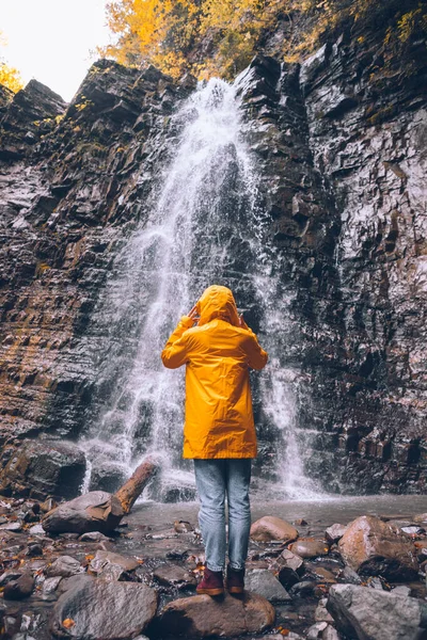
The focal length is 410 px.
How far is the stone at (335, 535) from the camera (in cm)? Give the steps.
Opposite edges: (324, 531), (345, 531)
Actual span ~ 24.3 cm
Span in pixels = 345 - 324 = 21 px
Distance from the camera = focal length * actual span / span in pixels = 410 * 24.3 / 21 = 474.4 cm
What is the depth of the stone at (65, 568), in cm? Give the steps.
Opposite edges: (46, 568), (84, 568)
Actual span ~ 36.4 cm
Span in pixels = 84 - 46 = 38 px
Distance from the camera = focal length * actual span / span in pixels = 410 * 36.4 / 38 = 392.7 cm
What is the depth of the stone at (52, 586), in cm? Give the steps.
Opposite edges: (42, 594), (60, 576)
Actual span ~ 22.3 cm
Span in pixels = sqrt((60 - 42)**2 + (594 - 576)**2) = 25 px
Distance from the camera = focal length * actual span / span in pixels = 410 * 22.3 / 25 = 365.7 cm
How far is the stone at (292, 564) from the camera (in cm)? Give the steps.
Opposite edges: (280, 556), (304, 567)
Actual span ~ 26.4 cm
Span in pixels = sqrt((304 - 280)**2 + (567 - 556)**2) = 26 px
Distance from the camera = focal length * actual span / span in pixels = 410 * 26.4 / 26 = 416.3 cm
